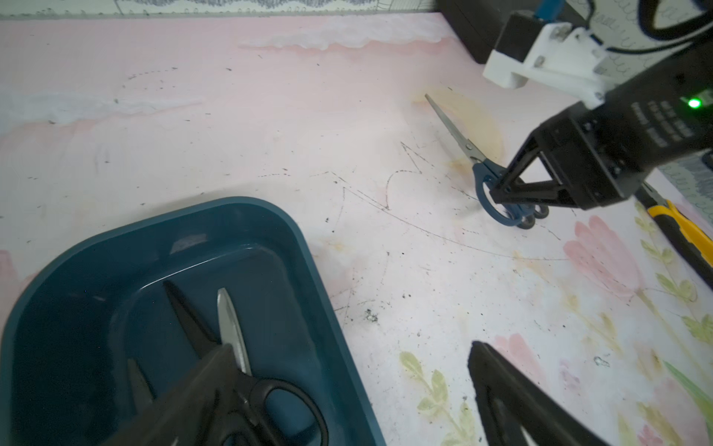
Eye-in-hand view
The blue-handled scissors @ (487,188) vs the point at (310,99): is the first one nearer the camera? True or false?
true
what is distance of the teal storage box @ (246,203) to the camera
about 18.9 centimeters
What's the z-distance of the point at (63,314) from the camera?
about 16.0 centimeters
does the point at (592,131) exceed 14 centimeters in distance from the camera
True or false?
true
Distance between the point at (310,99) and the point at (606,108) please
about 29.4 centimeters
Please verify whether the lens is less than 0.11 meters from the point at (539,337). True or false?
false
